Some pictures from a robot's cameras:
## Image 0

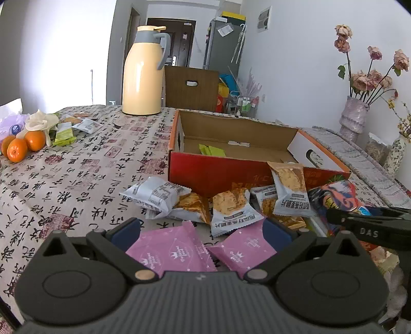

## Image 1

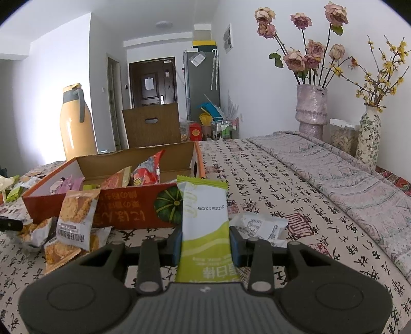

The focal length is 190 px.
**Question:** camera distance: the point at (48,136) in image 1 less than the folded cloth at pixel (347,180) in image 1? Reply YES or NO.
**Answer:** NO.

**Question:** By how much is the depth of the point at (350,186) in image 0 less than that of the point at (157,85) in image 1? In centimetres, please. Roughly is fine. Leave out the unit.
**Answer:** 398

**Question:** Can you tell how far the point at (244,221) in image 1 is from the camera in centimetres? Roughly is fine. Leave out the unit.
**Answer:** 21

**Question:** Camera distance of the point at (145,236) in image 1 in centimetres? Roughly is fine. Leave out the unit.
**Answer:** 24

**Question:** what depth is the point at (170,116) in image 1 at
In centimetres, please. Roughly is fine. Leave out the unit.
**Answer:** 125

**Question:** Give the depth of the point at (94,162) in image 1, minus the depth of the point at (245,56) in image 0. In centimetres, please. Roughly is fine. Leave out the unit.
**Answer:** -204

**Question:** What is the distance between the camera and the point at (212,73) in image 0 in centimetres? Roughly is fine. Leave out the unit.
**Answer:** 120

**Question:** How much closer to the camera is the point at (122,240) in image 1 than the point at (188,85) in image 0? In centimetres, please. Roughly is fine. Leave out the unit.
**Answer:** 93

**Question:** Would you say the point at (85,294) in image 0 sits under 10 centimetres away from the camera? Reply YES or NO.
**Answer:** YES.

